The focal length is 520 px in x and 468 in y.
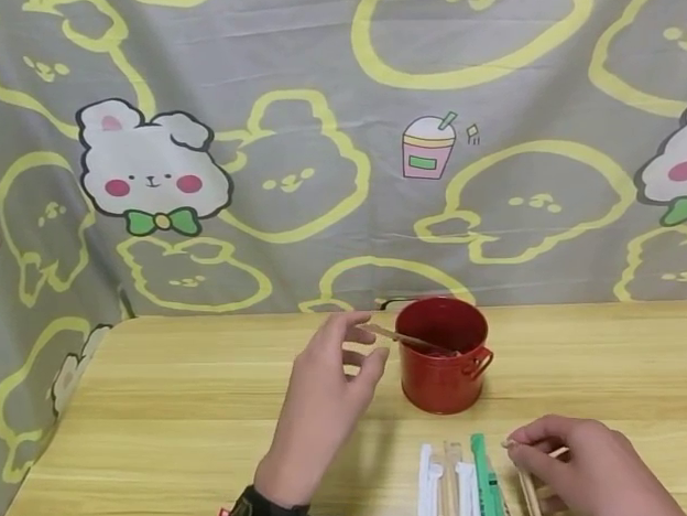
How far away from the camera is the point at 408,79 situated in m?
0.50

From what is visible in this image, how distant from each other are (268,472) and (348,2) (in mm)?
447

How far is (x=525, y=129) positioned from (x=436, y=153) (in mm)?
90

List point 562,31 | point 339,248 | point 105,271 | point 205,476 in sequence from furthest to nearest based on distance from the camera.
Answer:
point 105,271
point 339,248
point 205,476
point 562,31

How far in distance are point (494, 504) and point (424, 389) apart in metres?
0.14

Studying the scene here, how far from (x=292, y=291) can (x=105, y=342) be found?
0.28 meters

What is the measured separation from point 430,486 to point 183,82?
0.50m

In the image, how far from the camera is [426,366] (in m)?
0.54

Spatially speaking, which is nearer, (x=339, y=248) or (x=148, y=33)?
(x=148, y=33)

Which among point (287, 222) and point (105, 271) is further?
point (105, 271)

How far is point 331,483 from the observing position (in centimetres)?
53.2

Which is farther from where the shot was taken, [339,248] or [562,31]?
[339,248]

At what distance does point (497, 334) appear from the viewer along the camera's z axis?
0.65m

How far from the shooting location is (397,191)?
1.937 ft

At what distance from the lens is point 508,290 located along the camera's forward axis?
2.217 feet

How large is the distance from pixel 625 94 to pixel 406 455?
1.469ft

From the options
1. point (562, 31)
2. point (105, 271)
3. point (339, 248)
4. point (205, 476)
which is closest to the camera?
point (562, 31)

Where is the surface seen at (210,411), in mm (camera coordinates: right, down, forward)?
(-163, 210, 627)

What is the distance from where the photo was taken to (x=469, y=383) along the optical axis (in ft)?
1.82

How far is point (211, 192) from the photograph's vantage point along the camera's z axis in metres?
0.59

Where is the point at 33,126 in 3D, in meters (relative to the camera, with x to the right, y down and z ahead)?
(-0.351, -0.165, 0.579)

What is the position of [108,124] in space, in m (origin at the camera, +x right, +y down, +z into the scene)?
(-0.250, -0.158, 0.547)

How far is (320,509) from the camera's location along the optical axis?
0.51m
